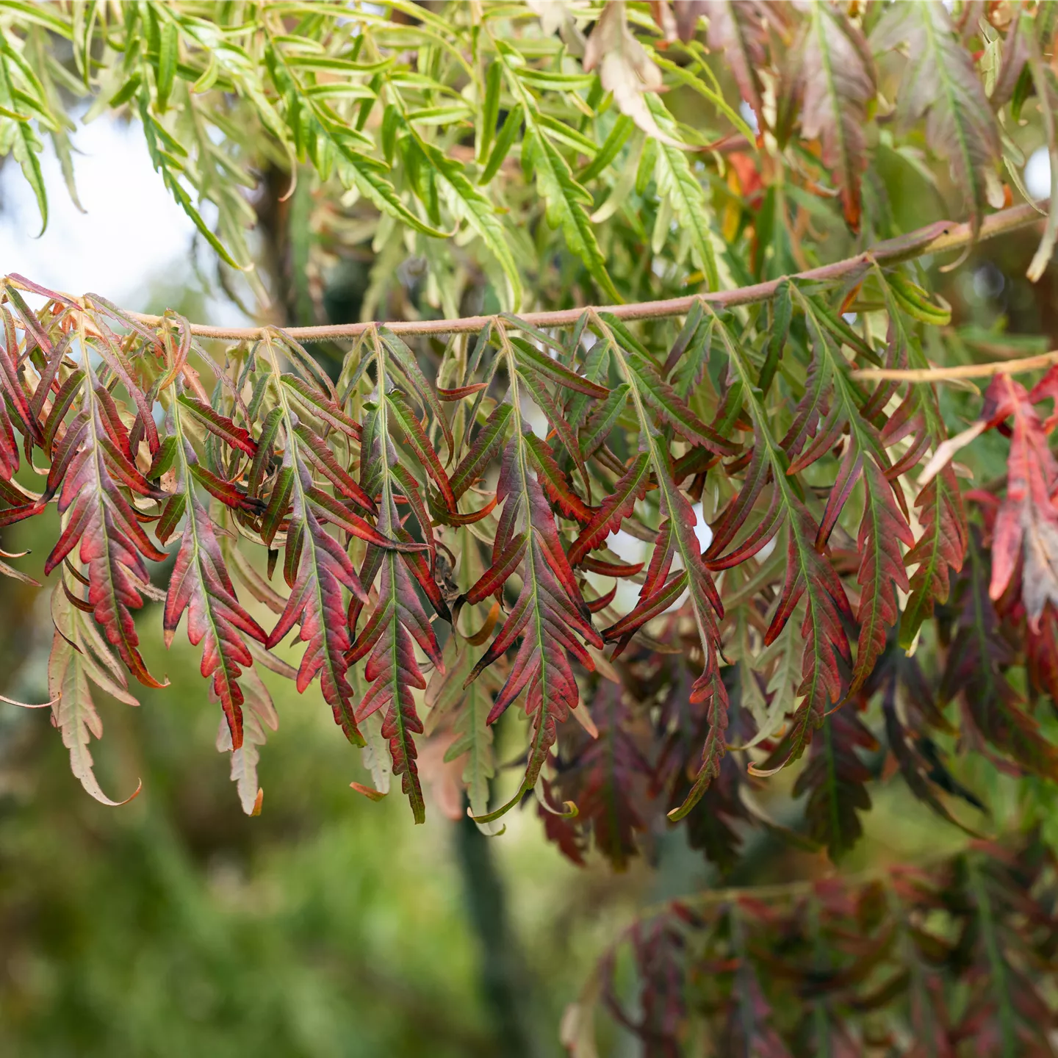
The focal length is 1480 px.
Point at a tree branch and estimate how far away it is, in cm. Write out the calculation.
Position in the image: (675, 304)
Endpoints: (136, 317), (1037, 221)
Size in pixels = sqrt((1037 - 136)^2 + (317 - 221)^2) = 906 px
Real size: about 21.8 cm
Depth = focal length * real size / size in pixels = 1480 * 21.8 / 906 = 35.6 cm
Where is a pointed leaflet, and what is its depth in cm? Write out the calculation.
Position in the image: (668, 544)
Endpoints: (613, 319), (714, 772)
Size in pixels = sqrt((714 - 613)^2 + (772 - 319)^2) = 464 px
Real size: about 10.1 cm
Depth = focal length * real size / size in pixels = 1480 * 10.1 / 464 = 32.2 cm
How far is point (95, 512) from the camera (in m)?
0.30
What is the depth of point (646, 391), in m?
0.34
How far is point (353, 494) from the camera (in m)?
0.32
